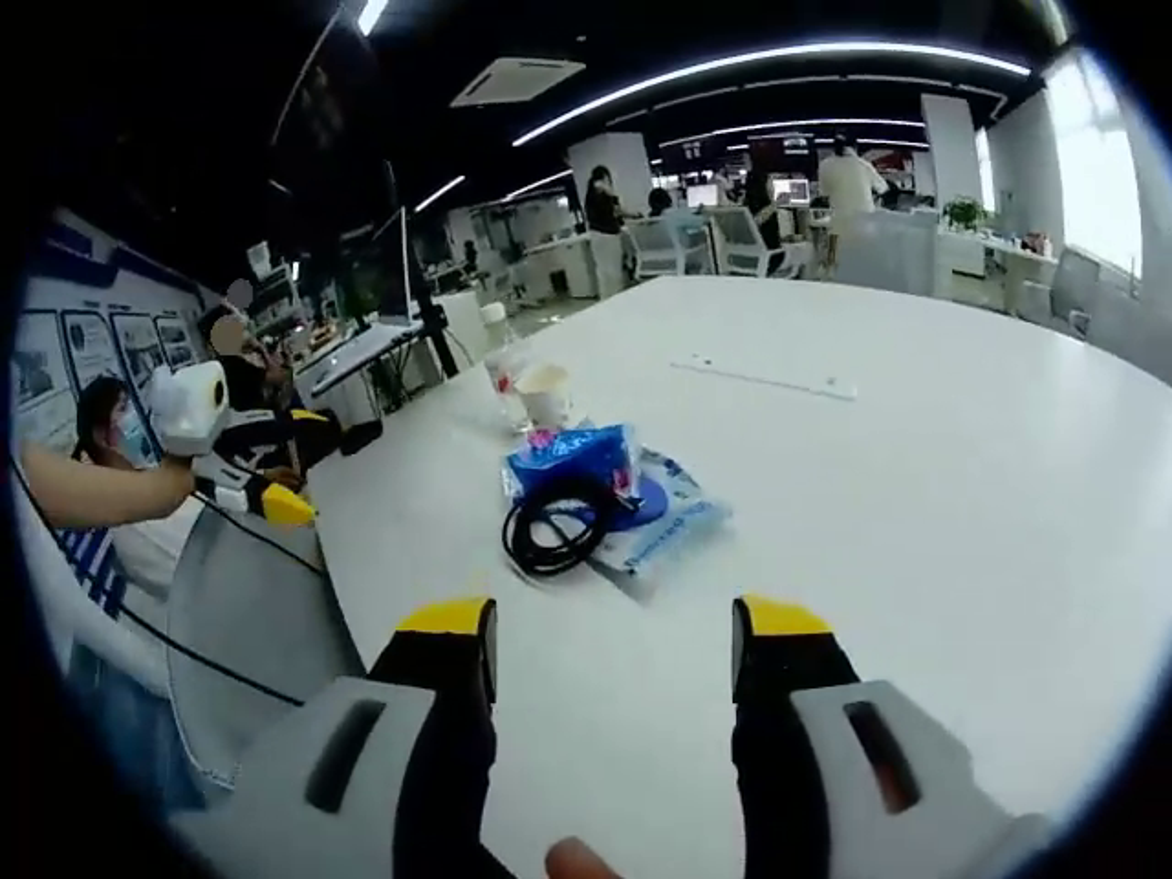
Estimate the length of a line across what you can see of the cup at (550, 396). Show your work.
True span ≈ 5.4 cm
Endpoints: (522, 400), (567, 395)
Apparent span = √((567 − 522)² + (400 − 395)²) = 45 px
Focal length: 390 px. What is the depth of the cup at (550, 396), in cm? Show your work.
Depth = focal length × true span ÷ apparent span = 390 × 5.4 ÷ 45 = 46.8 cm
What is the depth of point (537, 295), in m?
4.77
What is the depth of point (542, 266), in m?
4.70
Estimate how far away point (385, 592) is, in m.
0.32
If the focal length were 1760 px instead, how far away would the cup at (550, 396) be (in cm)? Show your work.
Depth = focal length × true span ÷ apparent span = 1760 × 5.4 ÷ 45 = 211.2 cm
